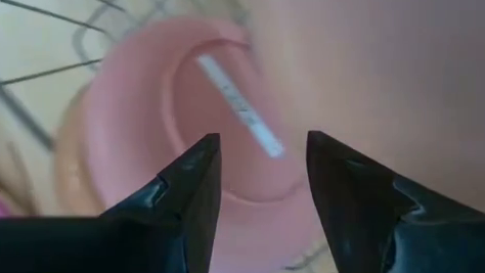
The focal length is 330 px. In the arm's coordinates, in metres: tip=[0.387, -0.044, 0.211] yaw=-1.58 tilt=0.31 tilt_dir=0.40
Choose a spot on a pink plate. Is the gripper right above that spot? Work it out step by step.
Pink plate: pixel (179, 117)
Where the gripper would land: (267, 109)
Offset right in the image ≈ -0.054 m
Offset up in the image ≈ -0.002 m
Image right, in the arm's axes = (cos(yaw), sin(yaw)) = (cos(-1.58), sin(-1.58)) = (-0.009, -1.000)
Image up, in the arm's axes = (-sin(yaw), cos(yaw)) = (1.000, -0.009)
Move = offset right · image right + offset up · image up = -0.054 · (-0.009, -1.000) + (-0.002) · (1.000, -0.009) = (-0.002, 0.054) m
Target = tip + move = (0.387, -0.044) + (-0.002, 0.054) = (0.385, 0.010) m
Length of the move = √((-0.002)² + 0.054²) = 0.054 m
Lined up (within 0.02 m)? 0.054 ≥ 0.02, so no
